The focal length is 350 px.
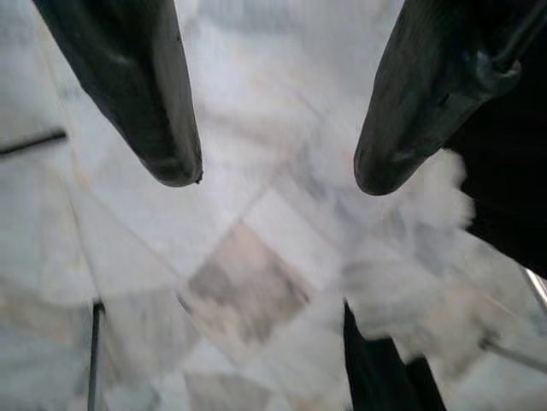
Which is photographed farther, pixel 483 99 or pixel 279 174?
pixel 279 174

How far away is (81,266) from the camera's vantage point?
86.2cm

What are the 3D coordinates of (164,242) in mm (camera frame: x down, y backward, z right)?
(98, -853, -269)

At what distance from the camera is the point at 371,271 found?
34.21 inches

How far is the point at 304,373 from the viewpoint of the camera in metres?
0.84

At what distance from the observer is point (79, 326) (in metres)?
0.84

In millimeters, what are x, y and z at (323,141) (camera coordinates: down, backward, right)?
(-160, -917, 129)

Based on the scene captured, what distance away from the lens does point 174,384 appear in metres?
0.84

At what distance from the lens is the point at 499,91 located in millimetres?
57

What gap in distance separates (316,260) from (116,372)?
1.813 feet

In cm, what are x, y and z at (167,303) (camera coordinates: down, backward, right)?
(24.4, -84.1, -25.7)

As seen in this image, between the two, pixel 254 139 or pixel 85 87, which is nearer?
pixel 85 87

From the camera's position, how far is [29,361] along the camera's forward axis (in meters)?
0.84

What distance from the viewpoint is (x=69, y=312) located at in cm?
84.0

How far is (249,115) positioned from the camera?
0.83 meters

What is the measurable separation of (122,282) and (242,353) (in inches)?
13.33

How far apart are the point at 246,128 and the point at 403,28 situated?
790mm

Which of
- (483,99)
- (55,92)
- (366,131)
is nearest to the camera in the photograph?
(483,99)

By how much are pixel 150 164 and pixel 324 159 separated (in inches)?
33.64

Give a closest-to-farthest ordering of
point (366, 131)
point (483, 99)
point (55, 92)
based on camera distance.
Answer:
1. point (483, 99)
2. point (366, 131)
3. point (55, 92)

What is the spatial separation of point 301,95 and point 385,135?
2.665 feet

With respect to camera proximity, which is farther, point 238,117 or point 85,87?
point 238,117

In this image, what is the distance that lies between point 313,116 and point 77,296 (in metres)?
0.73
